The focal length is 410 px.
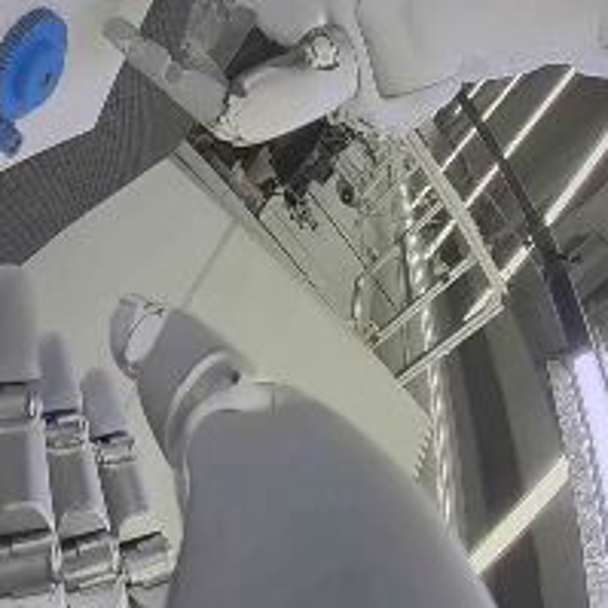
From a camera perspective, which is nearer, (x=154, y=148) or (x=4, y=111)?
(x=4, y=111)

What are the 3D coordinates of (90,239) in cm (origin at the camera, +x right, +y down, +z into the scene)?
(-52.7, -15.5, 96.5)

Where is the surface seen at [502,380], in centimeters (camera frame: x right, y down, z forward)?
(118.1, 29.8, 232.0)

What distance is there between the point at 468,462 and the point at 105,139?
226.9 cm

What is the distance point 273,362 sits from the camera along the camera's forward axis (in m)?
1.130

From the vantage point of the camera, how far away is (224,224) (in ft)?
3.835

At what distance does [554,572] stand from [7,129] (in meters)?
2.104

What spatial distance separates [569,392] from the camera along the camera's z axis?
0.592 meters

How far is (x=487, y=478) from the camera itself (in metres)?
2.070

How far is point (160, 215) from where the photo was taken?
108.2 centimetres

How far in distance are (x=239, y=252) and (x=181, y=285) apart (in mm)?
185

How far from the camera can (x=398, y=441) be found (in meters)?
1.280

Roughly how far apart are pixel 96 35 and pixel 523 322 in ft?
8.572

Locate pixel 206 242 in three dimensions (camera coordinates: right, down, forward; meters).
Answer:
(-0.262, -0.140, 1.125)

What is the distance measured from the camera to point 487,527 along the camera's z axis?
191.7cm

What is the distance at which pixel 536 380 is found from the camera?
2171 millimetres

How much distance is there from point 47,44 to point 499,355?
2.607 meters

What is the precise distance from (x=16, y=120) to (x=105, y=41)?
0.302 feet

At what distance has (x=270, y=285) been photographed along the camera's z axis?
1.173m
